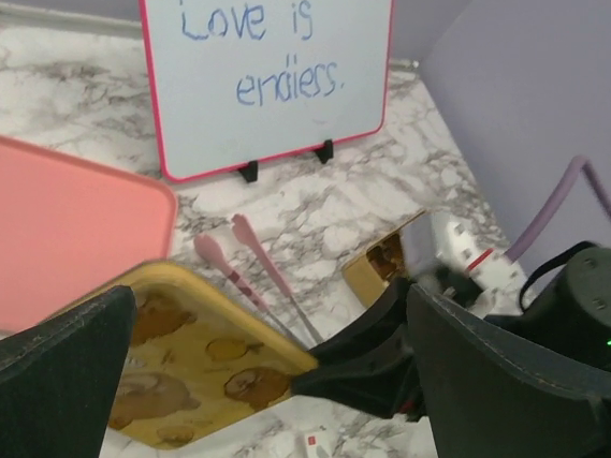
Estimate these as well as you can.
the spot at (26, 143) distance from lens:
52.9 centimeters
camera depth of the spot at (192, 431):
40.3 centimeters
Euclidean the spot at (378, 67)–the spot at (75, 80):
45.8 centimeters
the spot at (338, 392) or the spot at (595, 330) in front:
the spot at (595, 330)
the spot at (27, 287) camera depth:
46.6 centimeters
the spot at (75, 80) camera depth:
61.6 centimeters
